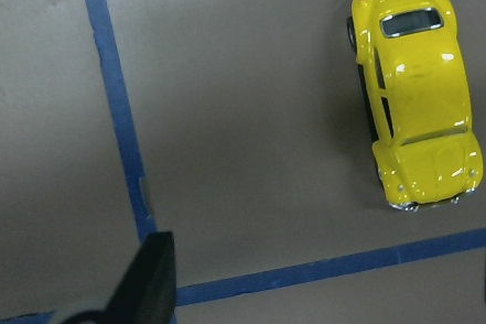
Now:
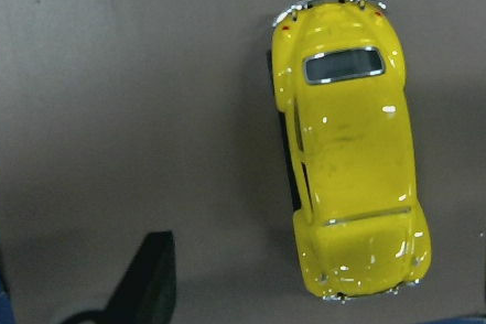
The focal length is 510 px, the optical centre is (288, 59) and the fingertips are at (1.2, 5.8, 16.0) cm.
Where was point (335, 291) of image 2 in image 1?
[410, 199]
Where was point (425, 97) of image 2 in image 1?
[473, 63]
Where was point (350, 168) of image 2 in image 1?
[421, 98]
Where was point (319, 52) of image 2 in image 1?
[390, 14]
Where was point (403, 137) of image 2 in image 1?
[460, 74]
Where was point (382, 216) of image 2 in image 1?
[446, 136]
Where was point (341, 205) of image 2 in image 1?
[415, 127]
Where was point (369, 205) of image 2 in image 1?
[436, 127]
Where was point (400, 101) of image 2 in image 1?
[455, 47]
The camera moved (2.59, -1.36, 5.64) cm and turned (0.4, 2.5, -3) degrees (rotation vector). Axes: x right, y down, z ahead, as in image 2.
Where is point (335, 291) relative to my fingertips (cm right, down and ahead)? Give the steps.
Match in image 1: (410, 199)
Lens distortion: small
With the camera's turn undone = (410, 199) rotated by (-0.4, -2.5, 3) degrees = (379, 207)
Shift in y = 207 - 291 = -84 px
Pixels from centre = 207 - 59 = 148 px
Depth = (focal length · move down - pixels from centre · move ahead) / shift = (510 · (-1.36) - 148 · 5.64) / (-84) = (-693.6 - 834.72) / (-84) = -1528.32 / (-84) = 18.2 cm
Right of the camera = (x - centre x) · depth / focal length = (335 - 288) · 18.2 / 510 = 1.7 cm
Down from the camera = (y - centre y) · depth / focal length = (291 - 59) · 18.2 / 510 = 8.3 cm
From the fingertips = (right, down, depth) - fingertips = (1.7, 8.3, 18.2) - (1.2, 5.8, 16.0) = (0.5, 2.5, 2.2) cm
Is that point where the fingertips would close? no
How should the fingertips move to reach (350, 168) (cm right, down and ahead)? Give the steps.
Match in image 1: (421, 98)
Lens distortion: small
With the camera's turn undone = (421, 98) rotated by (-0.4, -2.5, 3) degrees = (395, 107)
Shift in y = 107 - 168 = -61 px
Pixels from centre = 107 - 59 = 48 px
Depth = (focal length · move down - pixels from centre · move ahead) / shift = (510 · (-1.36) - 48 · 5.64) / (-61) = (-693.6 - 270.72) / (-61) = -964.32 / (-61) = 15.8 cm
Right of the camera = (x - centre x) · depth / focal length = (350 - 288) · 15.8 / 510 = 1.9 cm
Down from the camera = (y - centre y) · depth / focal length = (168 - 59) · 15.8 / 510 = 3.4 cm
From the fingertips = (right, down, depth) - fingertips = (1.9, 3.4, 15.8) - (1.2, 5.8, 16.0) = (0.7, -2.4, -0.2) cm
Is that point where the fingertips would close? no
